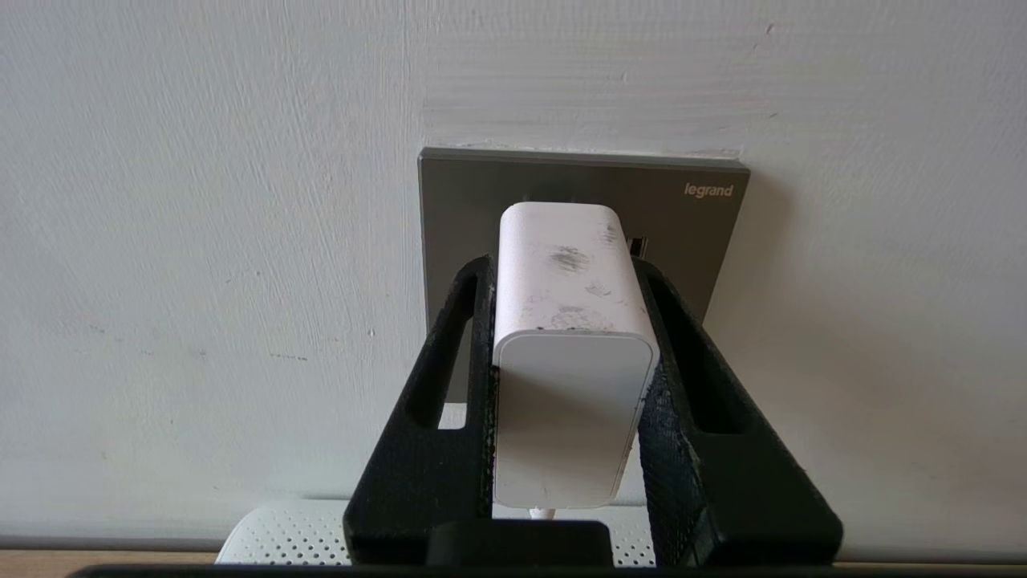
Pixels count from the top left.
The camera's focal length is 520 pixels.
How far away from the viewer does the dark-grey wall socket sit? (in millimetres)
134 millimeters

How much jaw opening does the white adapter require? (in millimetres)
30 millimeters

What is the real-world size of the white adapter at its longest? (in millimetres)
70 millimeters

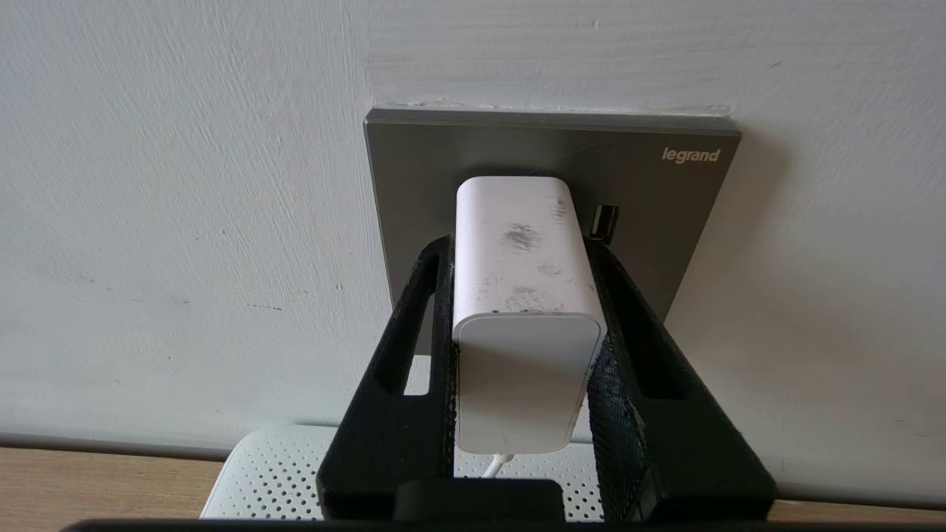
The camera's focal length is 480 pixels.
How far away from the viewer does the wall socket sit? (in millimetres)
118 millimeters

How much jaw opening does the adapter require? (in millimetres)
29 millimeters

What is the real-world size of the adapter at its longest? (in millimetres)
70 millimeters

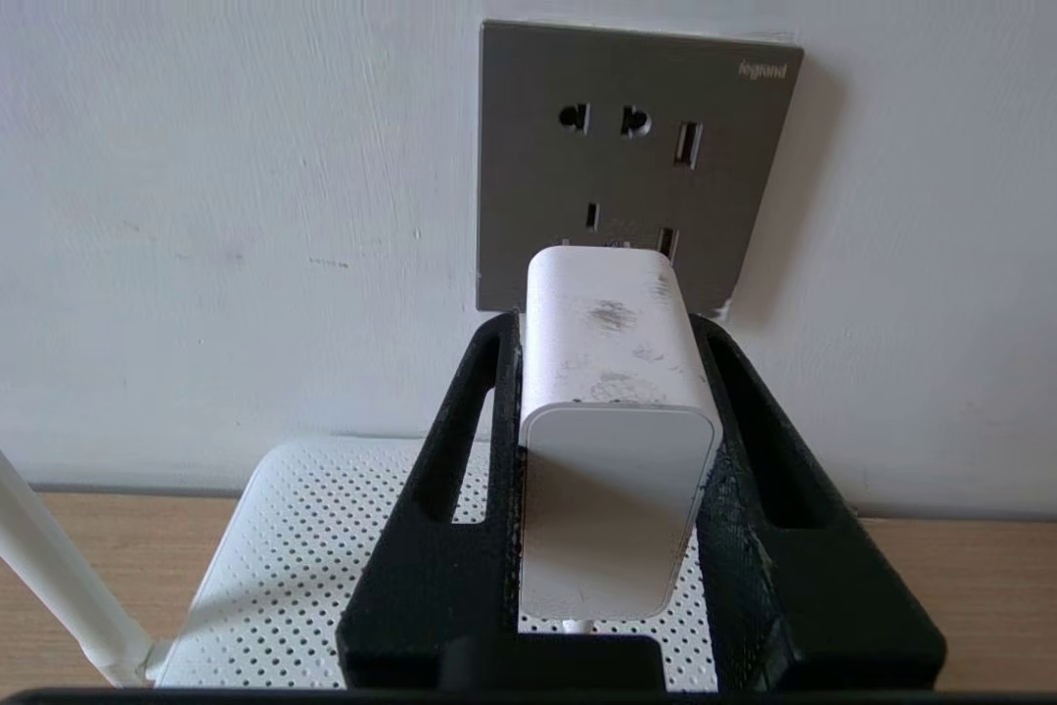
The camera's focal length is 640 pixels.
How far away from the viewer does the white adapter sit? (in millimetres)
85 millimeters

